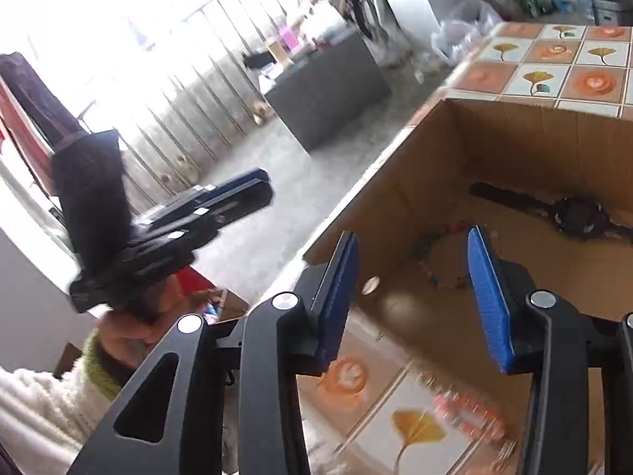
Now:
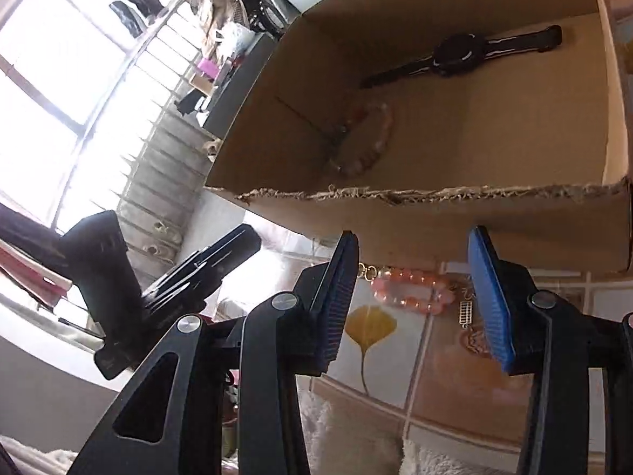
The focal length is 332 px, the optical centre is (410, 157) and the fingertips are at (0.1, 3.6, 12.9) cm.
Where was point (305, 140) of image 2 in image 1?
[402, 227]
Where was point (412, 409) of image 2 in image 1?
out of view
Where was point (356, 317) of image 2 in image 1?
[407, 414]
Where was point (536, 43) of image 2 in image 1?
out of view
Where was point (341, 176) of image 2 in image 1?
[429, 284]
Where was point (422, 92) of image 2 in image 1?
[533, 235]
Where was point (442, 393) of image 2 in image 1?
out of view
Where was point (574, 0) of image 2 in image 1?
out of view
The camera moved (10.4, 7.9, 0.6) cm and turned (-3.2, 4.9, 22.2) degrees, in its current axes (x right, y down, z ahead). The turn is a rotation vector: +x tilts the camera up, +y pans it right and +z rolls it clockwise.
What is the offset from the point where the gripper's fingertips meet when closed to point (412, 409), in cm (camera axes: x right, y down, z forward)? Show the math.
Match in image 1: out of view, so can't triangulate
Depth by eye: about 17.0 cm
Right of the camera: about 0.1 cm
Down from the camera: about 16.4 cm
From the fingertips = (right, down, depth) - fingertips = (0.1, 16.4, 17.0) - (0.1, 3.6, 12.9) = (0.0, 12.8, 4.1) cm
Would closing now pinch that exact spot? no
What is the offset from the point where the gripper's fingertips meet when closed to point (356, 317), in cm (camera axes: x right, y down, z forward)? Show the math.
Match in image 1: (407, 414)
Lens distortion: too large to triangulate
Depth by eye: about 23.5 cm
Right of the camera: about -4.2 cm
Down from the camera: about 12.4 cm
From the fingertips = (right, down, depth) - fingertips = (-4.2, 12.4, 23.5) - (0.1, 3.6, 12.9) = (-4.3, 8.8, 10.6) cm
Would closing now pinch that exact spot? no
